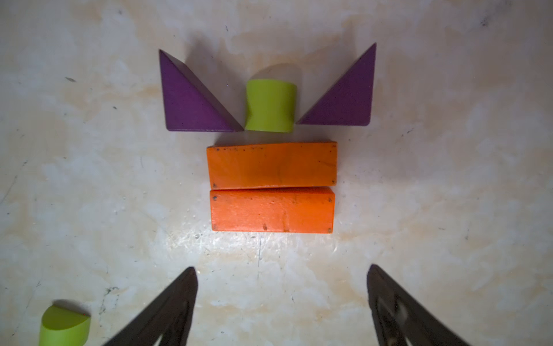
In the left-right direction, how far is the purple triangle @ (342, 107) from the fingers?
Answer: Right by 3.8 cm
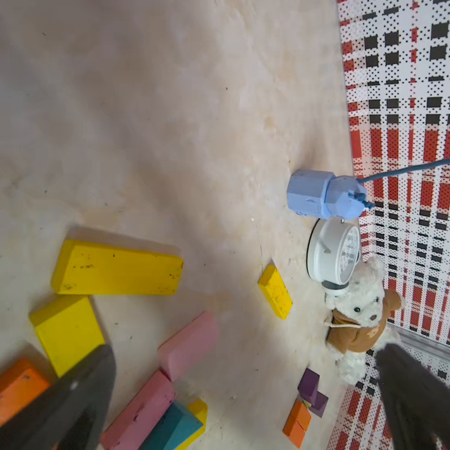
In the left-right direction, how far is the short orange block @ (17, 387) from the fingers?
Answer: Left by 12.9 cm
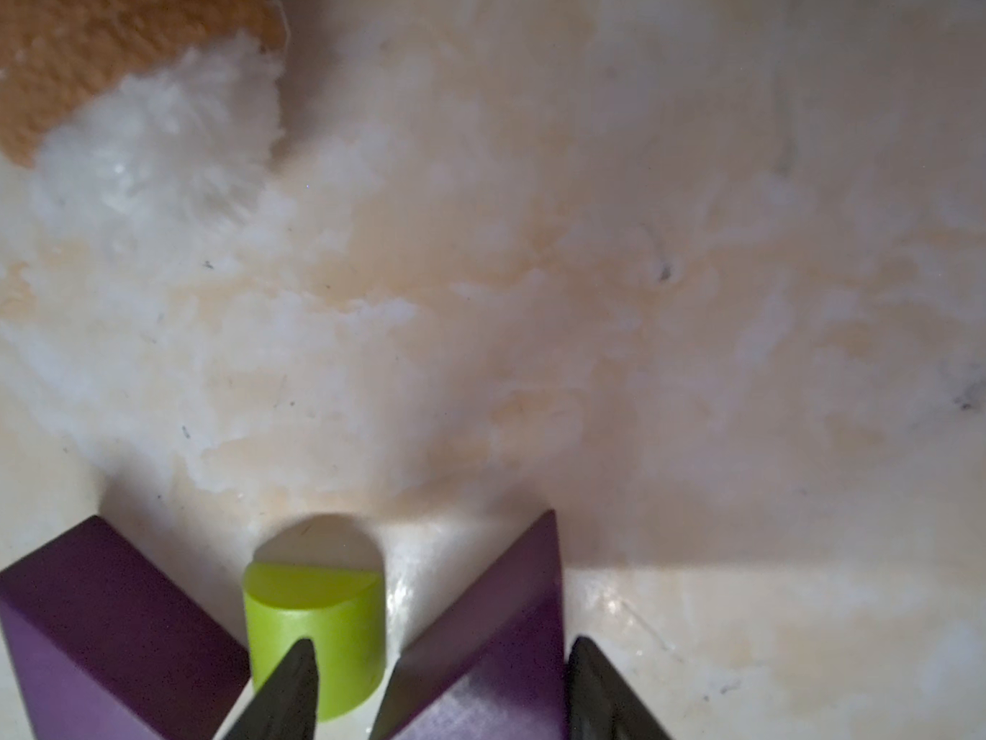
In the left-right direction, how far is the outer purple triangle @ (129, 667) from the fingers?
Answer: Left by 7.0 cm
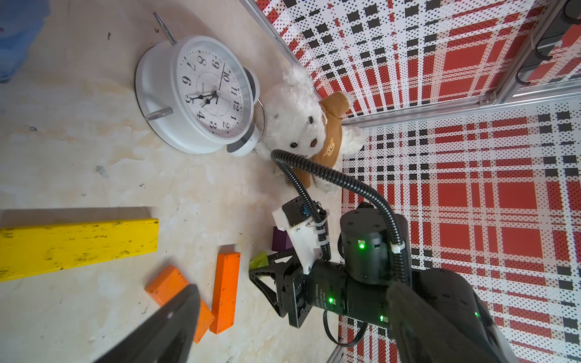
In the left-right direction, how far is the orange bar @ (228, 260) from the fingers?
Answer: Left by 8.5 cm
